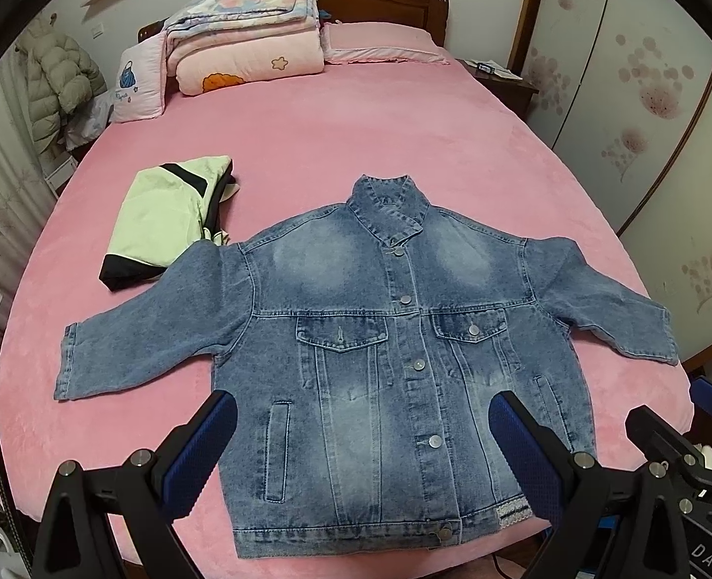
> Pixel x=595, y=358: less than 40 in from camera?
Yes.
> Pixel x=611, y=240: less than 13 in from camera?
No.
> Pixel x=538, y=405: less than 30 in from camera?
Yes.
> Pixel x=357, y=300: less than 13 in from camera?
No.
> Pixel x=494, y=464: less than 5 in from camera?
No.
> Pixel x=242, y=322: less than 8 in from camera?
No.
